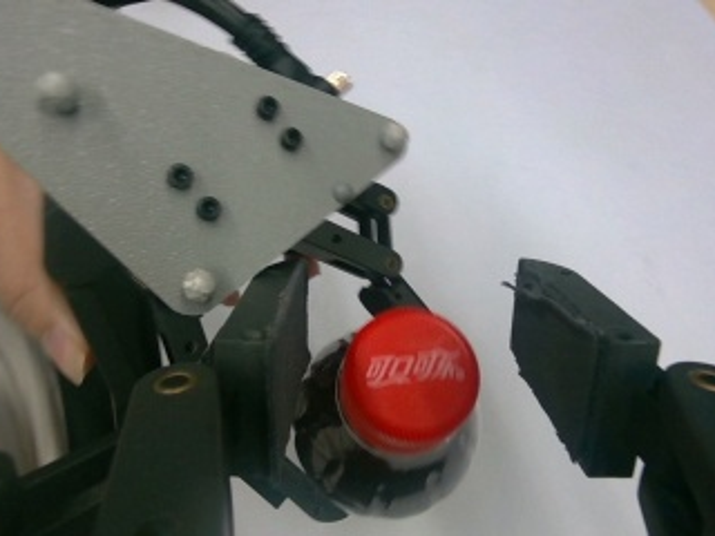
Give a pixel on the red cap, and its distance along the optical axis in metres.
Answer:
(410,378), 0.091 metres

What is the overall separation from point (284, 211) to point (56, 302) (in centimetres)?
6.5

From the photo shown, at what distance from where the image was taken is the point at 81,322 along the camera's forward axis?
105 millimetres

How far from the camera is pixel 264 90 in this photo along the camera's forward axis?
77 millimetres

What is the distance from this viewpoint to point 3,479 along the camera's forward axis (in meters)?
0.070

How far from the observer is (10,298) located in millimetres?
107

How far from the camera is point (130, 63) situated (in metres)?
0.067

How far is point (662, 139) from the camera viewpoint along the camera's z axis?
1.173 ft

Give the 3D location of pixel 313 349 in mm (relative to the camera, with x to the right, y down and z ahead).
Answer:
(-26, 49, 294)

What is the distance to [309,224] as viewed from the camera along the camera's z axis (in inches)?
3.18

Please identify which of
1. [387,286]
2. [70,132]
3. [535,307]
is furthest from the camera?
[387,286]

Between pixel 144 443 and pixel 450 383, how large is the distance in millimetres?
52

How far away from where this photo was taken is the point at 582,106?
0.371 m

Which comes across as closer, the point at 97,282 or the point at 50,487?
the point at 50,487

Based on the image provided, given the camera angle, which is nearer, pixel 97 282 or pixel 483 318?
pixel 97 282

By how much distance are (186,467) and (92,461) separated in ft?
0.099

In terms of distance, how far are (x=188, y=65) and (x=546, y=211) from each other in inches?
11.99

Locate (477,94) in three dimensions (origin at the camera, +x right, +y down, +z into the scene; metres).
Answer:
(0.093, -0.135, 0.376)
